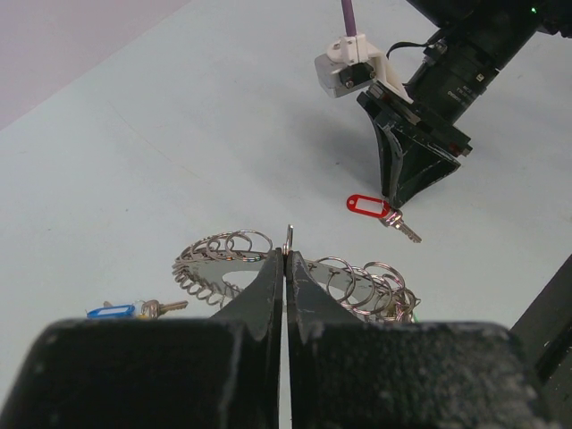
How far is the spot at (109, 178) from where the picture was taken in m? approx. 0.456 m
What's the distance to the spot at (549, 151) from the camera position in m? approx. 0.391 m
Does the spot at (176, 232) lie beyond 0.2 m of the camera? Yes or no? yes
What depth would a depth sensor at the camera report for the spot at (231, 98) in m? approx. 0.492 m
